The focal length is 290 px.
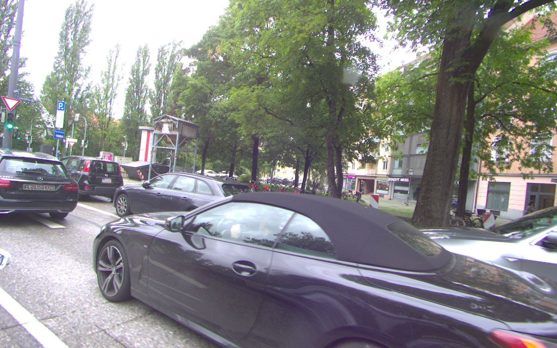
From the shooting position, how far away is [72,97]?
50.2m

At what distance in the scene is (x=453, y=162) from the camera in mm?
8912

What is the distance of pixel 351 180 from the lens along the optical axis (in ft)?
183

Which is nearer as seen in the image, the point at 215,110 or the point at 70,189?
the point at 70,189

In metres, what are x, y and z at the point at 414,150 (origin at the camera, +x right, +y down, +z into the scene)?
(17.58, -3.95, 37.43)

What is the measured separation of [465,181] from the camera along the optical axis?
15.3 metres

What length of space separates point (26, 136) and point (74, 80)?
41.7ft

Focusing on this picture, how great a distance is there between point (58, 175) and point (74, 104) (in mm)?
53430

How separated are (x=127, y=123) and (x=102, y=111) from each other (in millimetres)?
5676

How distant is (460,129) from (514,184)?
23984 millimetres

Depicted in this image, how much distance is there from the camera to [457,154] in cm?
898

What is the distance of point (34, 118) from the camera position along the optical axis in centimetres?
4783

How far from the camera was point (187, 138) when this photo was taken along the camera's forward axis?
18.9m

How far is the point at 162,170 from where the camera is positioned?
20.7m

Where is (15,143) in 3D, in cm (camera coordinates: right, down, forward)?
(-4310, -606, 4674)

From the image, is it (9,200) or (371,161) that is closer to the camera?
(9,200)

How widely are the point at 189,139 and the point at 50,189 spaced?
533 inches

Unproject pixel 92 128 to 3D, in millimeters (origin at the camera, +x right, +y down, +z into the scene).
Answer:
(-38111, -10412, 58426)

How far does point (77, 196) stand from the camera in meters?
6.24

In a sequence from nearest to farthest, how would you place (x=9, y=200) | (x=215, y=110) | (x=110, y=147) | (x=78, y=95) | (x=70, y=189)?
1. (x=9, y=200)
2. (x=70, y=189)
3. (x=215, y=110)
4. (x=78, y=95)
5. (x=110, y=147)

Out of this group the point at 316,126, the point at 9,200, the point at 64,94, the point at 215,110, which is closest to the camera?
the point at 9,200

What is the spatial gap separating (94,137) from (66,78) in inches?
487

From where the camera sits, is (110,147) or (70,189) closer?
(70,189)
